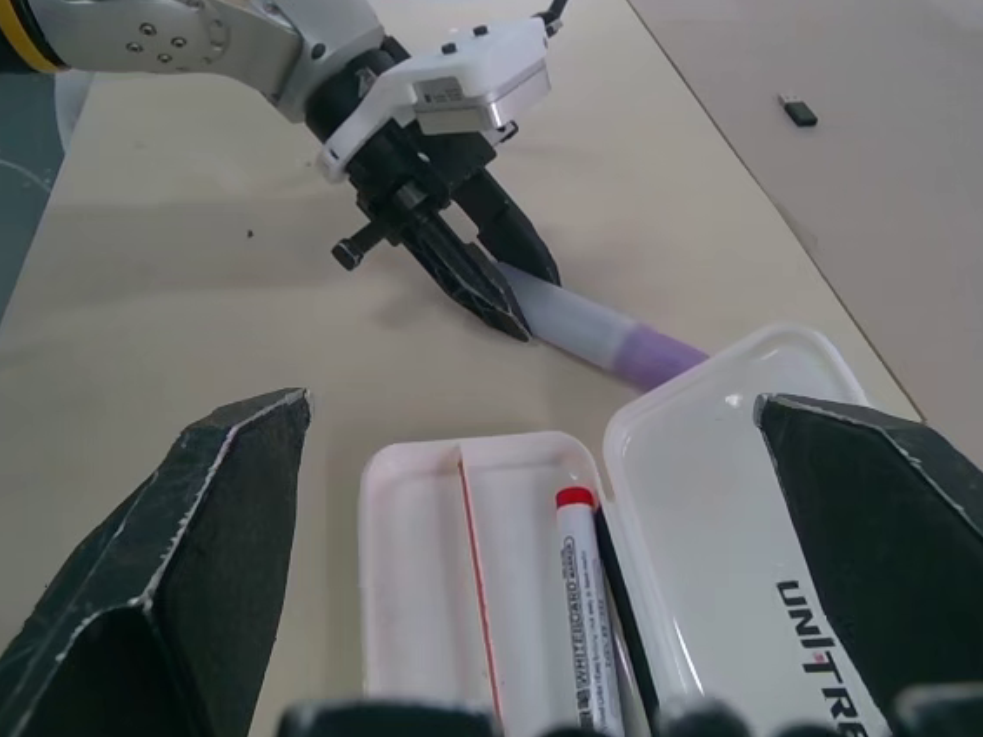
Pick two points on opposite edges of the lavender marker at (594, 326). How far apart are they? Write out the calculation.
Real span ≈ 2.5 cm
Edge pixels: (581, 356), (604, 307)
Apparent span = √((604 − 581)² + (356 − 307)²) = 54 px
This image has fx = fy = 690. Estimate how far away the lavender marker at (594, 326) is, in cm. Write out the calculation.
Distance from the camera = focal length × real span / apparent span = 690 × 2.5 / 54 = 31.9 cm
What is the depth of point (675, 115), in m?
0.450
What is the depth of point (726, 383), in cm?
23.8
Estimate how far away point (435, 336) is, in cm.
31.0
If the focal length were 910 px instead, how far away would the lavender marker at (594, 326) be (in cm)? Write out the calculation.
Distance from the camera = focal length × real span / apparent span = 910 × 2.5 / 54 = 42.1 cm
